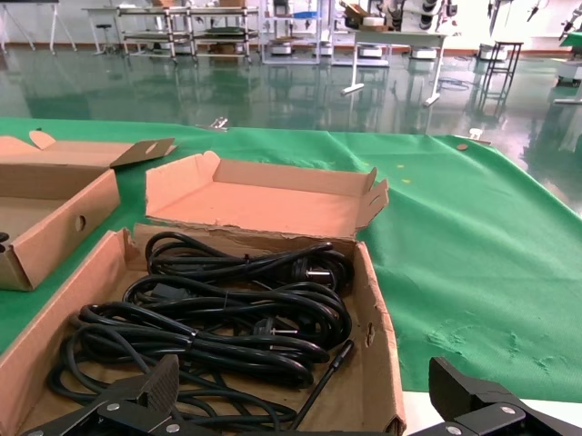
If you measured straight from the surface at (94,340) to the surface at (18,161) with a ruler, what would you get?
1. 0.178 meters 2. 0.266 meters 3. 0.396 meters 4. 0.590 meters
3. 0.396 meters
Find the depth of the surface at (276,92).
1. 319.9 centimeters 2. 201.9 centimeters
1. 319.9 centimeters
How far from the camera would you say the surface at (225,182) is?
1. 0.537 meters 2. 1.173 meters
1. 0.537 meters
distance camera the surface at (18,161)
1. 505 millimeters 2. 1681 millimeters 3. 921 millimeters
1. 505 millimeters
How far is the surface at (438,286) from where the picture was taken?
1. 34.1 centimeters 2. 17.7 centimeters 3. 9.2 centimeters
1. 34.1 centimeters
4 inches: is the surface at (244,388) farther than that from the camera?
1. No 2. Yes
2. Yes
